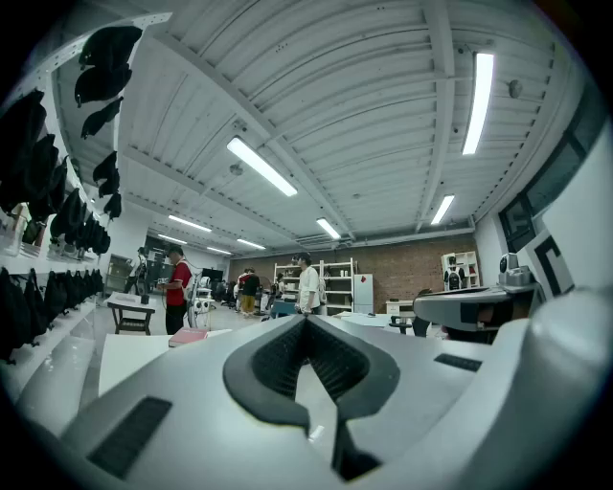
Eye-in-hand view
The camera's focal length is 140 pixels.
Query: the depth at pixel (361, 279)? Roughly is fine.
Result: It's 13 ft away.
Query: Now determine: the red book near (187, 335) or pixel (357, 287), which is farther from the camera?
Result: Pixel (357, 287) is farther.
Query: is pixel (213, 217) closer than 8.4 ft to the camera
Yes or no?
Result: No
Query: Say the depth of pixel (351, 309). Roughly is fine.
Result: I'd say 12 ft.
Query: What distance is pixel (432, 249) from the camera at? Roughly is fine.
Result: Pixel (432, 249) sits about 12 ft away.
